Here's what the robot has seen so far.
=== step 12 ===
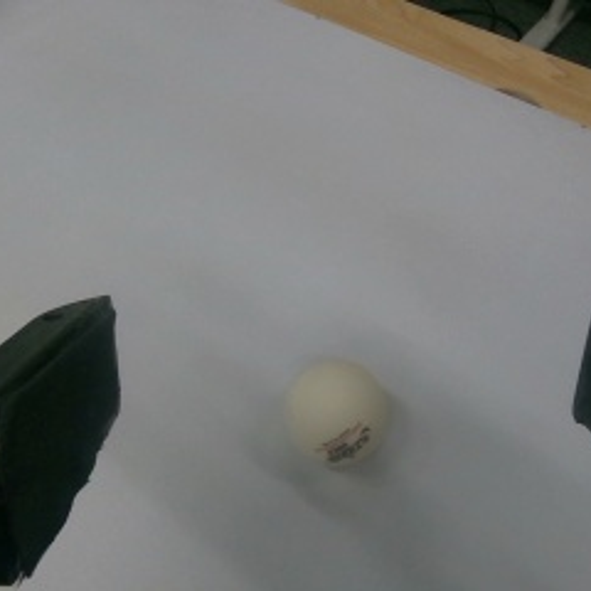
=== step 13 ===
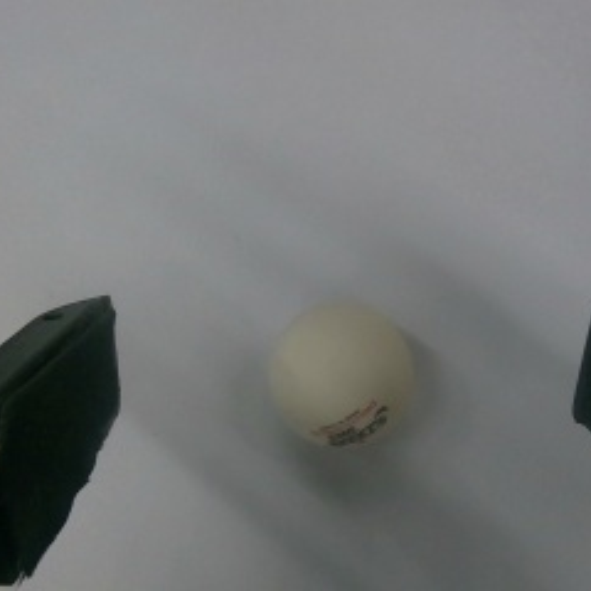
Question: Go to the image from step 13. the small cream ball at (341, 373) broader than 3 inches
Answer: No

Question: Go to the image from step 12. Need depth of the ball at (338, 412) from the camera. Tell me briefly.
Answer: Approximately 7.5 inches.

